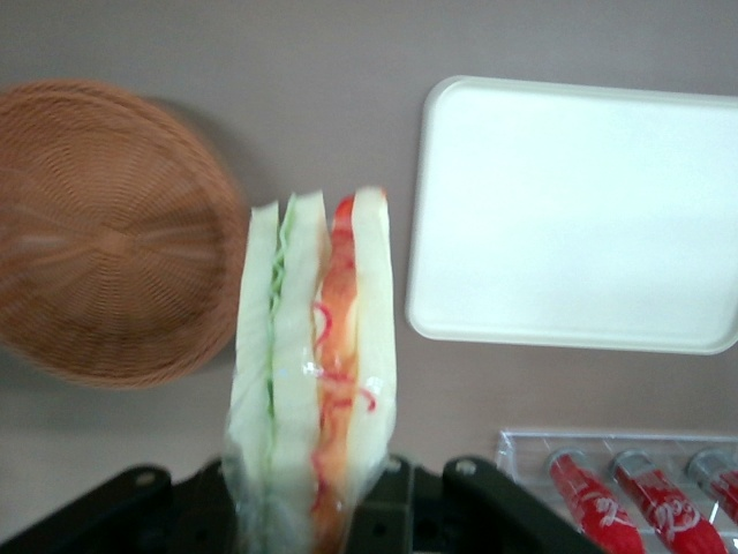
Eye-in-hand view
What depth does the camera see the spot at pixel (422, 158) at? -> By my estimate, the spot at pixel (422, 158) is 17.4 inches from the camera.
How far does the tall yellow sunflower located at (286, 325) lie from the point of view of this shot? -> I don't see the tall yellow sunflower anywhere in the frame.
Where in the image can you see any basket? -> (98, 231)
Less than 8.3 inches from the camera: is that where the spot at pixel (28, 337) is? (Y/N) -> N.
